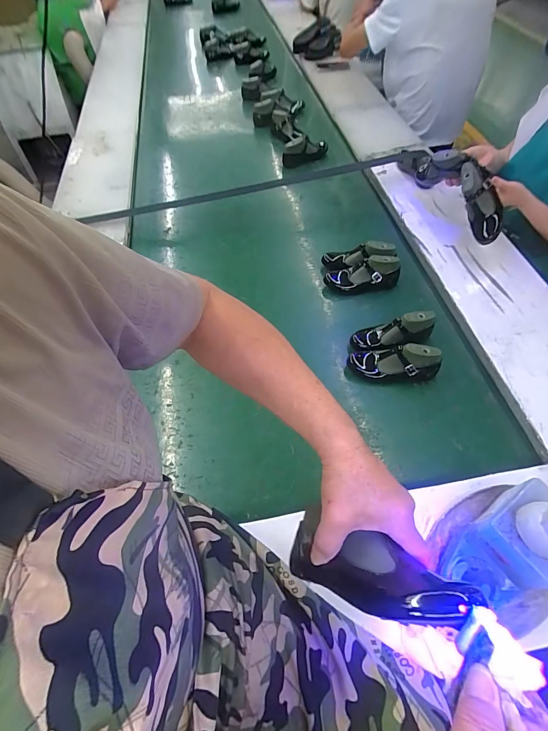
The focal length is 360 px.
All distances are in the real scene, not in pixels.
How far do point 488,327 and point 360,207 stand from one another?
0.60m

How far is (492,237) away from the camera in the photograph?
89.1cm

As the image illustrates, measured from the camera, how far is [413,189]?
1.23 m

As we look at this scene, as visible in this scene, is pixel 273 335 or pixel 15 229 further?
pixel 273 335

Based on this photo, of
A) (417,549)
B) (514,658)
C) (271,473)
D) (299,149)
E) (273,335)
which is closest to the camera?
(514,658)

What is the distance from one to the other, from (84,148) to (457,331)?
1649 mm

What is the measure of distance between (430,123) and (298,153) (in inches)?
26.80

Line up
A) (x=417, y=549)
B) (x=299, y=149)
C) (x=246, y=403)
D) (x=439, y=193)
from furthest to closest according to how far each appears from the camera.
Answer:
(x=299, y=149) → (x=439, y=193) → (x=246, y=403) → (x=417, y=549)

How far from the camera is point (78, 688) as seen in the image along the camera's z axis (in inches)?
7.28

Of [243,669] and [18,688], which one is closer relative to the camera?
[18,688]

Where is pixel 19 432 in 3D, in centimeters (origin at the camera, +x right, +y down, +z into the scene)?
(-12.9, 3.4, 18.5)

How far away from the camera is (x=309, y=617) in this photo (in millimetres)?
450

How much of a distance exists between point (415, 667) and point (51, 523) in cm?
55.6

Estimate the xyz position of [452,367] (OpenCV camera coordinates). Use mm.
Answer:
(418, 5, 852)

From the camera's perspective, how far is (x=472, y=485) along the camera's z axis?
65.6 centimetres

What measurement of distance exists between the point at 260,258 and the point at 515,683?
3.748ft

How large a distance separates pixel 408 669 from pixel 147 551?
0.46 meters

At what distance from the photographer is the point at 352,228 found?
1.21 metres

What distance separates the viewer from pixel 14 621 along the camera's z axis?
0.547ft

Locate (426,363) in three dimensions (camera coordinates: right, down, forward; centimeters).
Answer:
(33.7, -0.5, 80.3)

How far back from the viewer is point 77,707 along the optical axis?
0.18 meters

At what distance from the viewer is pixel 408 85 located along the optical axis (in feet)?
5.06

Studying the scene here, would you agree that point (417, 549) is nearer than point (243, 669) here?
Yes
